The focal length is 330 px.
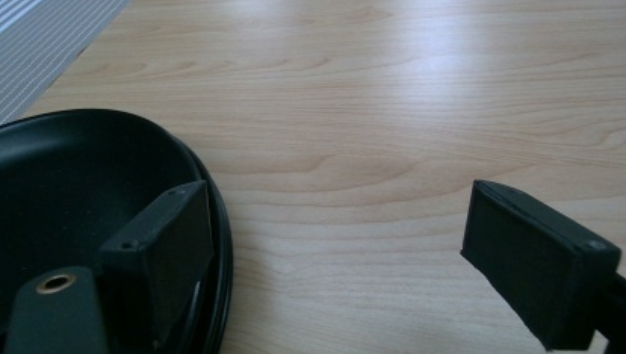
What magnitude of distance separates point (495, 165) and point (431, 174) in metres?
0.034

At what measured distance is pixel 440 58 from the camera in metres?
0.236

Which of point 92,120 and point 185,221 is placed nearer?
point 185,221

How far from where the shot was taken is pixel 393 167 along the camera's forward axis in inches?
7.35

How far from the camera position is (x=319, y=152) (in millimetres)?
201

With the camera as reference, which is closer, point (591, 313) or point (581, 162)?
point (591, 313)

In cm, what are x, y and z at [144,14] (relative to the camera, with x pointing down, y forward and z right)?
(-17.8, 35.7, -18.4)

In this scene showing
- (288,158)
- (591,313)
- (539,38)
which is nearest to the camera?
(591,313)

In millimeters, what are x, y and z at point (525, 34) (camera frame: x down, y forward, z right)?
(-104, 238, 154)

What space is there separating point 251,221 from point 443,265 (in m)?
0.099

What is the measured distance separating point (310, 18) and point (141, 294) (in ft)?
0.940

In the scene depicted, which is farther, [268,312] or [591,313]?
[268,312]

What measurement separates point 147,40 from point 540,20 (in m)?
0.341

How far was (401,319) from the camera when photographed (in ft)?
0.459

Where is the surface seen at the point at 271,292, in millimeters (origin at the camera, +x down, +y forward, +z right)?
(55, 155, -20)

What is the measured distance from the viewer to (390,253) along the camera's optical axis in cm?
15.8

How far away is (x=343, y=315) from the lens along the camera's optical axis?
145 millimetres

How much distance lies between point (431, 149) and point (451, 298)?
0.085 m

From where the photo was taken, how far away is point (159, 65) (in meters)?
0.289

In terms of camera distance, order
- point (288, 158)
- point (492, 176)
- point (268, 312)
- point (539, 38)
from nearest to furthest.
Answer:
1. point (268, 312)
2. point (492, 176)
3. point (288, 158)
4. point (539, 38)

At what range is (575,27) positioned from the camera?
23.3cm

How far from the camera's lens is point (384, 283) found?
150mm

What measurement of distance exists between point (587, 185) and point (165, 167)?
0.212m
